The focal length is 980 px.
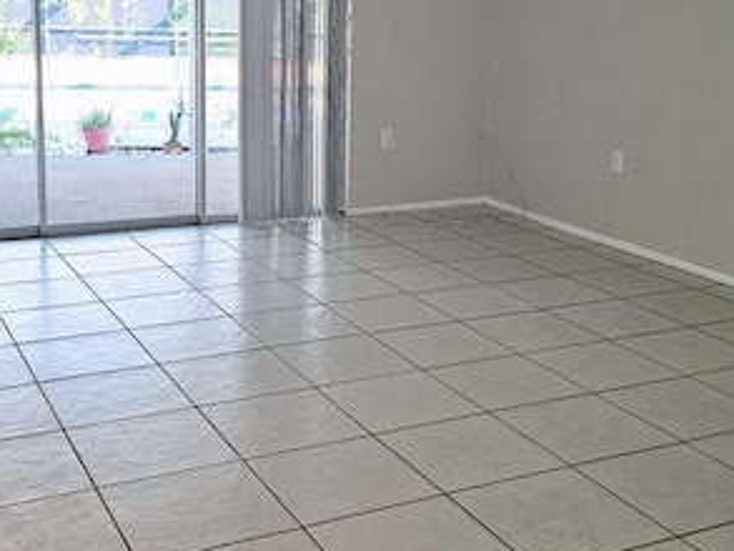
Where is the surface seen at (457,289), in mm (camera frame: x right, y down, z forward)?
(410, 56, 4500)

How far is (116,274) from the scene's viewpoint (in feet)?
15.1

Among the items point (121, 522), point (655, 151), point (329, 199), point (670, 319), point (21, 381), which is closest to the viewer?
point (121, 522)

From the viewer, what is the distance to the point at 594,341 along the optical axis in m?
3.84

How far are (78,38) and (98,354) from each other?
390 centimetres

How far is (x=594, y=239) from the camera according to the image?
5.42 metres

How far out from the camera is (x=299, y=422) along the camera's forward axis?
3066 mm

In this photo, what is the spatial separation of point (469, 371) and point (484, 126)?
2.99 metres

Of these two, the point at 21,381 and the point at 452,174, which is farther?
the point at 452,174

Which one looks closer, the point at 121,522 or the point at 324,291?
the point at 121,522

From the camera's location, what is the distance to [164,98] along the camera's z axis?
292 inches

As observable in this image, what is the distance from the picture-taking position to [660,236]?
4994mm

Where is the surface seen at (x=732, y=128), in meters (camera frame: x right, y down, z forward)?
(1.68, -0.68, 4.47)

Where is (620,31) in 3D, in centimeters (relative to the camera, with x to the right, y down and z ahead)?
(132, -128, 504)

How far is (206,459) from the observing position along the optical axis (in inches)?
111

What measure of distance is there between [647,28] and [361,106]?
174 cm

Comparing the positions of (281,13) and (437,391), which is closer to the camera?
(437,391)

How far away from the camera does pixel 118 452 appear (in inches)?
112

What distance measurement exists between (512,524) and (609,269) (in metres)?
2.58

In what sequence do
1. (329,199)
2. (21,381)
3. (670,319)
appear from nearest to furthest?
(21,381) < (670,319) < (329,199)

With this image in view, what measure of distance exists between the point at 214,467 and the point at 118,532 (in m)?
0.38

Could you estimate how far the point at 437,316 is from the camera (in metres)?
4.11

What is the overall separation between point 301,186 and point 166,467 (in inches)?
126
